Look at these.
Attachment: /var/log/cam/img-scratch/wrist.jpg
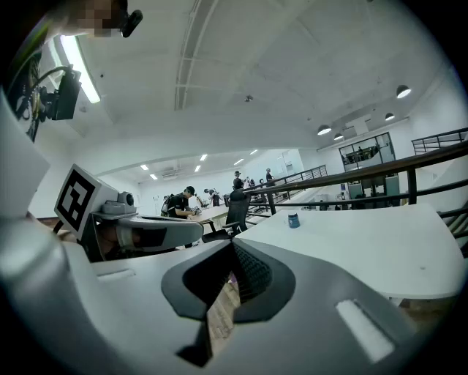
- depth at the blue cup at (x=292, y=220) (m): 0.69
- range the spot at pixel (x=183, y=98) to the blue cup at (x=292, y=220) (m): 3.23
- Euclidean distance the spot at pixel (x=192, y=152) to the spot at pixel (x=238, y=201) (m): 1.81
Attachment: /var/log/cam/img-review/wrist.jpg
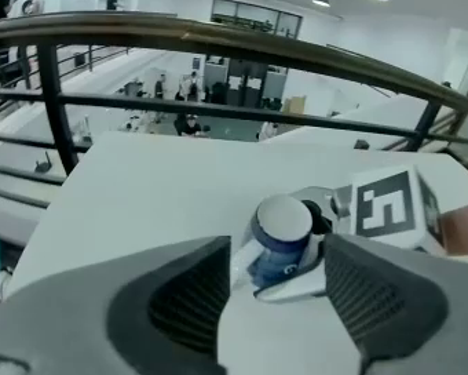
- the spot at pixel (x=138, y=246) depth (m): 0.29
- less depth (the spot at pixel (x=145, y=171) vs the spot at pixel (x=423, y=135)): spot at pixel (x=145, y=171)
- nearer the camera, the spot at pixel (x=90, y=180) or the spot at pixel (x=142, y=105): spot at pixel (x=90, y=180)
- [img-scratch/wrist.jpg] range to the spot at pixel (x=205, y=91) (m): 2.21
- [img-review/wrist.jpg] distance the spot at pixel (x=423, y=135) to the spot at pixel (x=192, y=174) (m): 1.00
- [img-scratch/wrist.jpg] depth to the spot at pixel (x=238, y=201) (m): 1.86
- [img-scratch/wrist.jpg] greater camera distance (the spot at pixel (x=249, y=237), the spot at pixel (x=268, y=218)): spot at pixel (x=268, y=218)
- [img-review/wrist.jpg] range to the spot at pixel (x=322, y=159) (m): 0.51
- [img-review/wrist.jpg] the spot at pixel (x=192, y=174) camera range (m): 0.41
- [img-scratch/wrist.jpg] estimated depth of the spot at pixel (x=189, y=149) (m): 2.62
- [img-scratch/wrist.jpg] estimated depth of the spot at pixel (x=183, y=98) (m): 2.14
